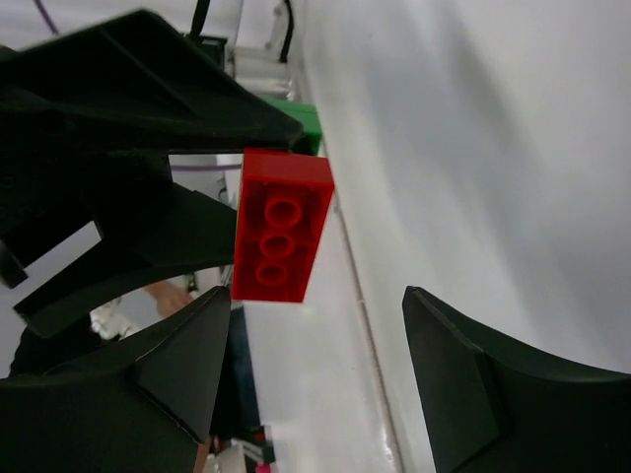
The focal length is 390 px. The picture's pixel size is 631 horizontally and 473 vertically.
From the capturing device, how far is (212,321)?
0.420 ft

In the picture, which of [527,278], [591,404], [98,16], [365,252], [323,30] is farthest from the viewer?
[98,16]

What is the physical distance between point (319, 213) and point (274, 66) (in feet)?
1.356

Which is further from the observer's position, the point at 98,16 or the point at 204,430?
the point at 98,16

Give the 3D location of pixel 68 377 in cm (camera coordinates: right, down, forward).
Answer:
(-4.4, 2.4, 6.7)

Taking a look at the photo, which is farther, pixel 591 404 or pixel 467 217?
pixel 467 217

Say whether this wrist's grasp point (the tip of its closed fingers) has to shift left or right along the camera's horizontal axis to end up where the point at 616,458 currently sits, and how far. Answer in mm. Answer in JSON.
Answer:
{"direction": "right", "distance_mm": 40}

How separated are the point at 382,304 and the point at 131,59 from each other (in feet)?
0.889

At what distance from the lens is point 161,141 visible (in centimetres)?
13.4

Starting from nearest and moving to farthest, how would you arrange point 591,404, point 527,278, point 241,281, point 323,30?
point 591,404 < point 241,281 < point 527,278 < point 323,30

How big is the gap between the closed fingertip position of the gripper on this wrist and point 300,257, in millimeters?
18

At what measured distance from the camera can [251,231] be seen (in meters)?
0.145

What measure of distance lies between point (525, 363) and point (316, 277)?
40.4cm

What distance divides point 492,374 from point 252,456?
0.925m

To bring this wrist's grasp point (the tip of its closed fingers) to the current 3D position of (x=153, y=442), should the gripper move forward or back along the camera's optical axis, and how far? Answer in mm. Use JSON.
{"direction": "back", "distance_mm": 67}

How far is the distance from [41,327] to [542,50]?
26.7cm

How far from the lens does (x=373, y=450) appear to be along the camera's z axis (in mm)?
374

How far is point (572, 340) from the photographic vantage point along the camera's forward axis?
0.184 m

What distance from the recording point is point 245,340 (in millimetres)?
1147

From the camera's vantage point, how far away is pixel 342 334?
419mm

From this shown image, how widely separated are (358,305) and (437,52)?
23.2cm

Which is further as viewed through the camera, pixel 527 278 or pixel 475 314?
pixel 475 314

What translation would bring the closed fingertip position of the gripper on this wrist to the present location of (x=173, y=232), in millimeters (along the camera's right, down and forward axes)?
(-74, -26, 50)

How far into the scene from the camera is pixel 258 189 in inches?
5.23

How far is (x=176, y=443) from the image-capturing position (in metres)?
0.096

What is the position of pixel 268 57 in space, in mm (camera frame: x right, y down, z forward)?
(-69, -233, 490)

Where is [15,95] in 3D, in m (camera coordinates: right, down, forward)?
(-0.095, -0.045, 0.118)
